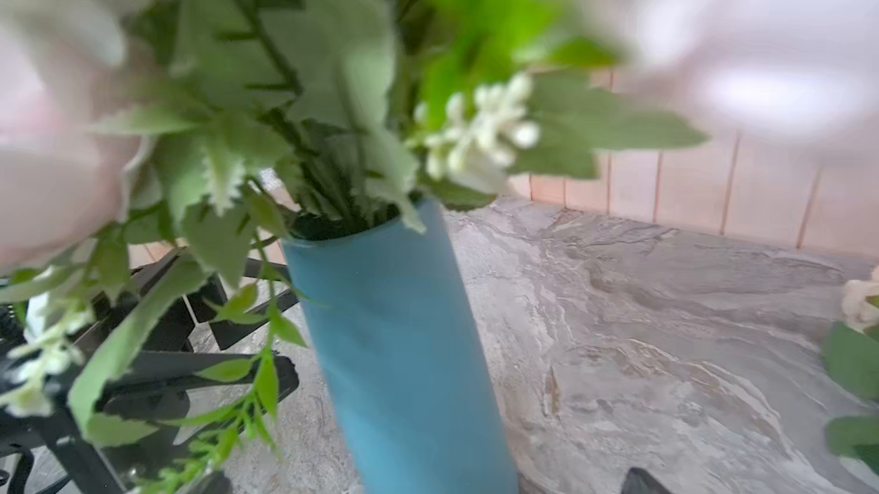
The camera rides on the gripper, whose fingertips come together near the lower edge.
Operator: How should I move, left or right, to get my gripper in line with the blue container seen at x=389, y=317?
Robot: Left.
Operator: Checking: how far is the blue container seen at x=389, y=317 from my camera right now? Use cm. No need to be exact.
Robot: 16 cm.
